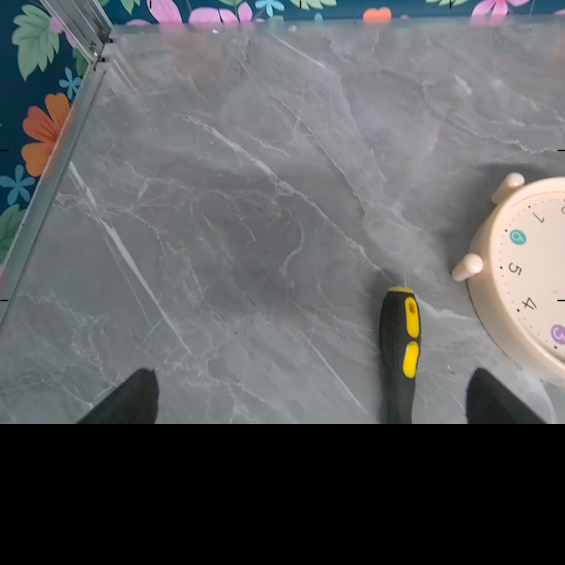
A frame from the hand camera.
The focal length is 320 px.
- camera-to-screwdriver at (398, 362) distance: 20.0 cm
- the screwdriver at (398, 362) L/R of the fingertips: right
